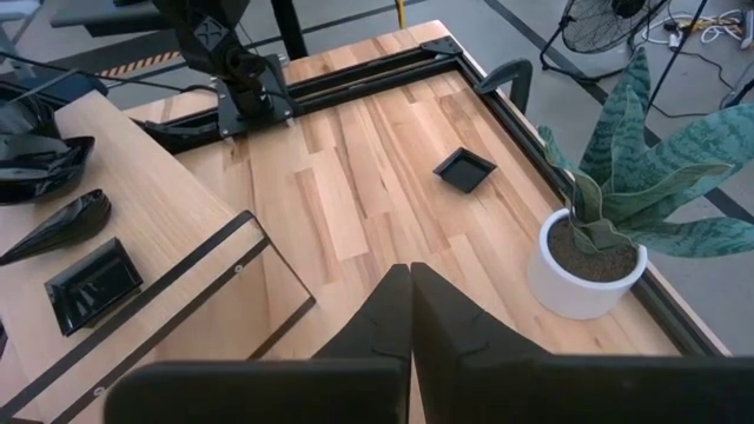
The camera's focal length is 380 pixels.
Let me know whether the small square plate at x=464, y=169 exceeds 9 centimetres in width. Reply YES or NO.
NO.
Quick one: the potted plant at x=587, y=257 or the small square plate at x=464, y=169, which is farther out from the camera? Answer in a sentence.
Of the small square plate at x=464, y=169 and the potted plant at x=587, y=257, the one with the larger depth is the small square plate.
